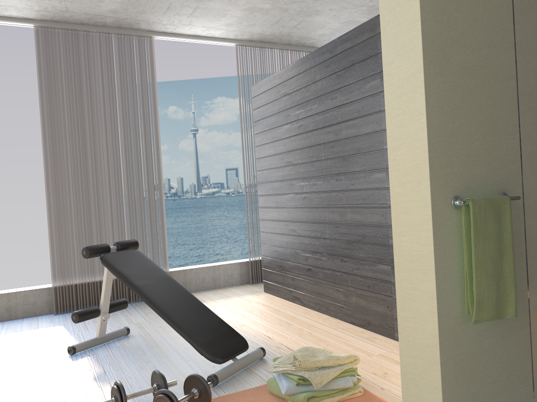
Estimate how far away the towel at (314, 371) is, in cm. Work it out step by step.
Endpoints: (270, 371), (359, 359)
Real span: about 46.8 cm
Span in pixels = sqrt((359 - 270)^2 + (371 - 359)^2) = 90 px
Focal length: about 470 px
Distance = focal length * real span / span in pixels = 470 * 46.8 / 90 = 244.4 cm
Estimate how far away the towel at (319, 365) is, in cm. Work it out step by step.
Endpoints: (269, 371), (359, 358)
Real span: about 46.2 cm
Span in pixels = sqrt((359 - 269)^2 + (371 - 358)^2) = 91 px
Distance = focal length * real span / span in pixels = 470 * 46.2 / 91 = 238.6 cm
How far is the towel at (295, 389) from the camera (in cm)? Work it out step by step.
Endpoints: (273, 376), (356, 380)
Real span: about 42.6 cm
Span in pixels = sqrt((356 - 273)^2 + (380 - 376)^2) = 83 px
Distance = focal length * real span / span in pixels = 470 * 42.6 / 83 = 241.2 cm
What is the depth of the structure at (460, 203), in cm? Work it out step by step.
Endpoints: (451, 202), (521, 197)
Real span: about 24.5 cm
Span in pixels = sqrt((521 - 451)^2 + (202 - 197)^2) = 70 px
Distance = focal length * real span / span in pixels = 470 * 24.5 / 70 = 164.5 cm
